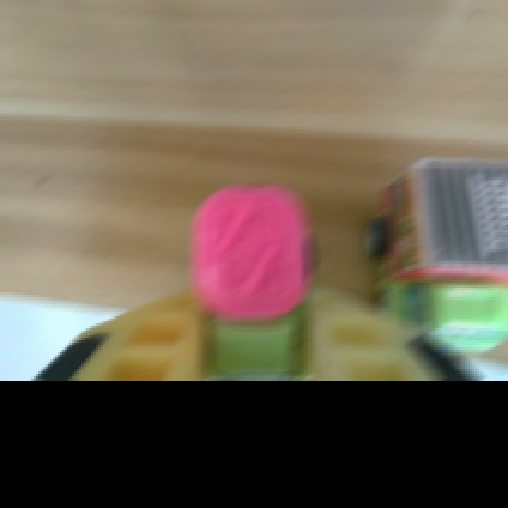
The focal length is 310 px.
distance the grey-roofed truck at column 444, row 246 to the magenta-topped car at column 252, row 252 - 4.9 centimeters
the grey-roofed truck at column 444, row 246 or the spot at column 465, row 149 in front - the grey-roofed truck at column 444, row 246
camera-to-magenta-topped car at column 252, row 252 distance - 6.7 centimeters
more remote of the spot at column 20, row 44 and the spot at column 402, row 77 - the spot at column 20, row 44
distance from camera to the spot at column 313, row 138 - 13.0 centimeters
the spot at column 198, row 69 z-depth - 14.9 centimeters
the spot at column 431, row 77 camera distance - 13.5 centimeters
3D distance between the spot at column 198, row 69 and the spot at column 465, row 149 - 12.0 centimeters
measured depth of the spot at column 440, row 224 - 7.9 centimeters
